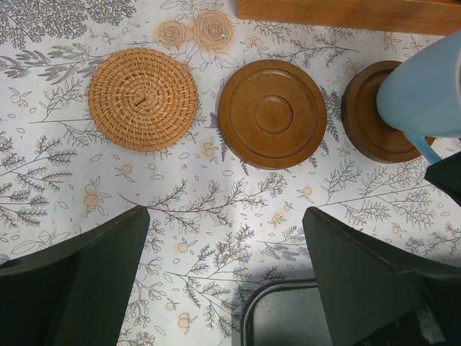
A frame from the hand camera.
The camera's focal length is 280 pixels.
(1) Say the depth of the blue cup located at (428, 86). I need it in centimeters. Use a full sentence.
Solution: Looking through the camera, the blue cup located at (428, 86) is about 21.3 centimeters away.
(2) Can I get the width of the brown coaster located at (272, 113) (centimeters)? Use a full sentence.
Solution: To fit around the brown coaster located at (272, 113), the fingers should spread 10.8 centimeters.
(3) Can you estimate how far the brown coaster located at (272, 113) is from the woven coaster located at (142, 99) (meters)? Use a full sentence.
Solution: The Euclidean distance from the woven coaster located at (142, 99) to the brown coaster located at (272, 113) measures 0.125 meters.
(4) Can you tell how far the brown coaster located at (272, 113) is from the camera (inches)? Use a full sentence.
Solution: From where the picture was taken, the brown coaster located at (272, 113) is about 10.9 inches away.
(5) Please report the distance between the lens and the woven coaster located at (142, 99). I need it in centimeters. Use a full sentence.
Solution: The woven coaster located at (142, 99) has a depth from the camera of 25.9 centimeters.
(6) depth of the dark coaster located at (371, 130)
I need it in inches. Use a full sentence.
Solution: The dark coaster located at (371, 130) lies at roughly 11.4 inches from the camera.
